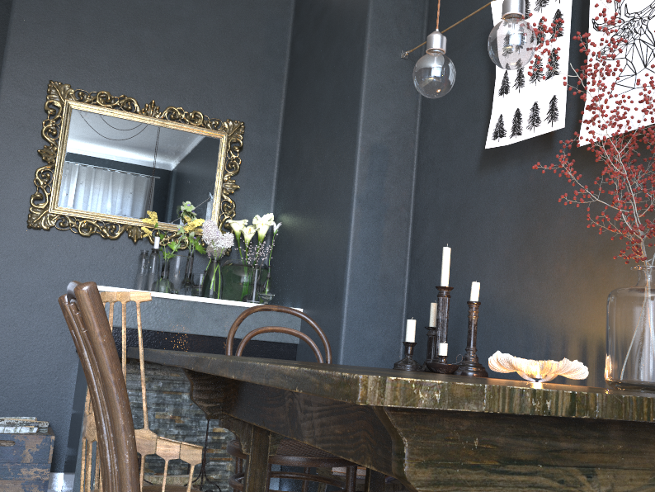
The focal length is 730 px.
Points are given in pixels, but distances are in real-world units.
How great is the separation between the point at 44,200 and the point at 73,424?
1129 mm

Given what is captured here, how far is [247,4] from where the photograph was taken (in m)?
4.29

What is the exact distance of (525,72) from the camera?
98.6 inches

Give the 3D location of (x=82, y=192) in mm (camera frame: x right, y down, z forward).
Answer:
(-1259, -273, 3795)

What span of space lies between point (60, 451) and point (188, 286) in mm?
1019

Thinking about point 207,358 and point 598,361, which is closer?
point 207,358

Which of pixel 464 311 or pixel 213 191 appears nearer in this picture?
pixel 464 311

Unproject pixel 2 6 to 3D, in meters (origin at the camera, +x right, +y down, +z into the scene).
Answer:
(-2.12, -1.56, 4.84)

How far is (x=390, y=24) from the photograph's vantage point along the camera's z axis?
3366mm

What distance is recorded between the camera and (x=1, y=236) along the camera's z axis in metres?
3.64

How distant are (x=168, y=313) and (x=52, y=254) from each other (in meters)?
0.82

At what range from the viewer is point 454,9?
3.21m

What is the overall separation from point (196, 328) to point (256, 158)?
1.23 meters

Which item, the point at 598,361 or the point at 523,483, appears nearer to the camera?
the point at 523,483

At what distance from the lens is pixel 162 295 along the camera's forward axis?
3.31 metres

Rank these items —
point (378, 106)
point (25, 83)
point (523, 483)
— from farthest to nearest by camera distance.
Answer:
point (25, 83) → point (378, 106) → point (523, 483)

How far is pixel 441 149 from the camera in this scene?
3.15m

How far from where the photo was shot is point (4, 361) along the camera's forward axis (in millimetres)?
3589

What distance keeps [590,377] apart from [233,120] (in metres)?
2.64

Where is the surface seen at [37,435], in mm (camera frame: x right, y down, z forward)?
(-1205, 788, 3072)

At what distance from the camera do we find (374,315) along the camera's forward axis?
317cm

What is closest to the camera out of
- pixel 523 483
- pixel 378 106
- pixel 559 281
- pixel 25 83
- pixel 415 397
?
pixel 415 397

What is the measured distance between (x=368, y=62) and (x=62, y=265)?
184 cm
